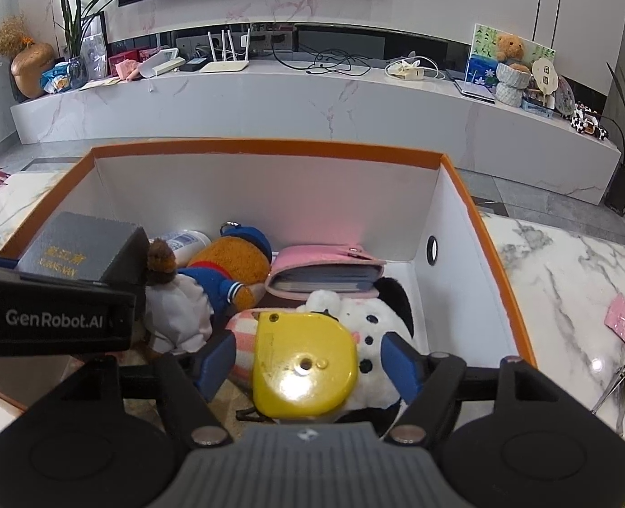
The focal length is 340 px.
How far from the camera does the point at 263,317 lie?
0.165 m

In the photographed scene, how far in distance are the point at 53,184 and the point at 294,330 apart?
50.3 centimetres

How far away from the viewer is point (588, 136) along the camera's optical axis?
1.007 m

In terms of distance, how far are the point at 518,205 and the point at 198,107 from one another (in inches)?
53.50

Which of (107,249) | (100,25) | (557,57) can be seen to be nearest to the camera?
(107,249)

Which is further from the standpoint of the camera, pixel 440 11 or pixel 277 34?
pixel 277 34

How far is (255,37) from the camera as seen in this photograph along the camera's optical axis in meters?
1.231

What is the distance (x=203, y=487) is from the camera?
0.041 metres

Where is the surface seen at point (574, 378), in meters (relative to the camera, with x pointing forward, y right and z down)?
(0.213, 0.227, 0.107)

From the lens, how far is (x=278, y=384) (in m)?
0.142

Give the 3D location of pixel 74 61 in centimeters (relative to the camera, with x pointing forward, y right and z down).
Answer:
(124.1, -125.6, -102.3)

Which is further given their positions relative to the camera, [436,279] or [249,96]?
[249,96]

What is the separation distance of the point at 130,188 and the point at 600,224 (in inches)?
64.07

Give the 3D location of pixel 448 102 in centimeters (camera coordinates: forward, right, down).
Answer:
(109.6, 50.5, -56.1)

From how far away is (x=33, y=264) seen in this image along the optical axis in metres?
0.137

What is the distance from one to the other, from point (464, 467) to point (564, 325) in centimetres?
30.1

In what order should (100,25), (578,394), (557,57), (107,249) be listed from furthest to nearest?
(100,25) → (557,57) → (578,394) → (107,249)

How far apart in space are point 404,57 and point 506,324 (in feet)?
4.814

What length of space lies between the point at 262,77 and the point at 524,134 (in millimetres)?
1053

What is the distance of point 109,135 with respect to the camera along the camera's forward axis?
145.5 centimetres

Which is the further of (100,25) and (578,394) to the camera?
(100,25)

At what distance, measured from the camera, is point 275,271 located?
0.647 ft

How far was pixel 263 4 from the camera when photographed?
115.6 centimetres
